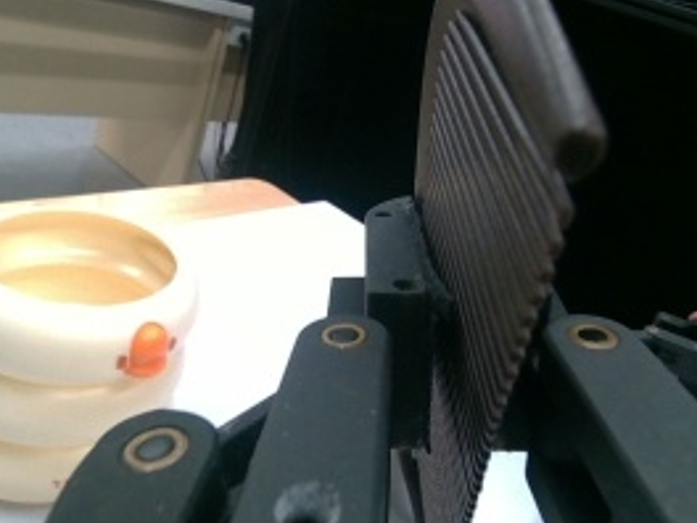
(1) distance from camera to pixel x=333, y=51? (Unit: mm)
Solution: Approx. 1441 millimeters
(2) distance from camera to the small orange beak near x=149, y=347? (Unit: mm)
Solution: Approx. 224 millimeters
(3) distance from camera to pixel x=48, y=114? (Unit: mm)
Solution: Approx. 1546 millimeters
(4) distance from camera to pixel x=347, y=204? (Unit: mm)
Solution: Approx. 1522 millimeters
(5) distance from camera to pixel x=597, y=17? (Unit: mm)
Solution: Approx. 1048 millimeters
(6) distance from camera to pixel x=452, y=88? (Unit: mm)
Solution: Approx. 90 millimeters
